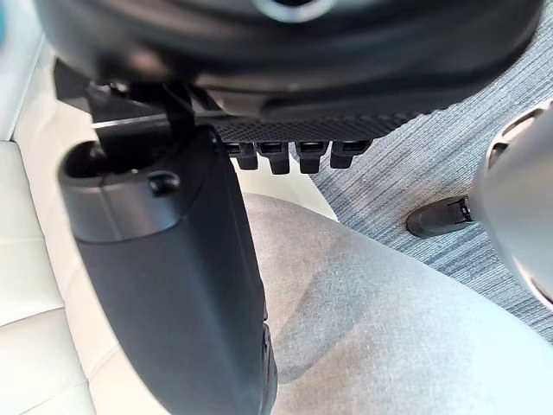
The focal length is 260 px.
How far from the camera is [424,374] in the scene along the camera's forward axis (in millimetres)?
120

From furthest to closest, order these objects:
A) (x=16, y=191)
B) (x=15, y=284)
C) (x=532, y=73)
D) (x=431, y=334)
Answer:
(x=16, y=191), (x=15, y=284), (x=532, y=73), (x=431, y=334)

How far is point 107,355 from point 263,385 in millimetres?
526

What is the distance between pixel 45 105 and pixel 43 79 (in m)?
0.072

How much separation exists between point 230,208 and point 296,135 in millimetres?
37

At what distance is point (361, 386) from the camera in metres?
0.120

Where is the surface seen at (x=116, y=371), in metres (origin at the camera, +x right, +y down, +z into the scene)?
(-0.279, 0.270, 0.439)

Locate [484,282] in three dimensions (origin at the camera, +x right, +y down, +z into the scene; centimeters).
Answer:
(40.5, 14.2, 52.1)

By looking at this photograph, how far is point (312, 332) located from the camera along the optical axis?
0.137 m

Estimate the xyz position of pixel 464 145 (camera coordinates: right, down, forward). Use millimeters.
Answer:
(371, -133, 529)

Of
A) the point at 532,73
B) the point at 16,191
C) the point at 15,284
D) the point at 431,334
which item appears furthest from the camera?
the point at 16,191

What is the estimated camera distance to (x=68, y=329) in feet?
1.973

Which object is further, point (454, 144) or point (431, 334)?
point (454, 144)

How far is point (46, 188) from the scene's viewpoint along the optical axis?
64.5 cm

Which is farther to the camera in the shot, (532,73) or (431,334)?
(532,73)

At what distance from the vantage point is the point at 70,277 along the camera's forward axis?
54.5 cm

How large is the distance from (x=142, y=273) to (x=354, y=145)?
0.084 m

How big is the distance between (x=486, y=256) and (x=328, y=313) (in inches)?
20.82

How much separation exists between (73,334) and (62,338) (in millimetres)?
89

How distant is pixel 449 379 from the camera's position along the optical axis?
0.390ft

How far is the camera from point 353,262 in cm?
17.3

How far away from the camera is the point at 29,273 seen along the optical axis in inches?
24.85
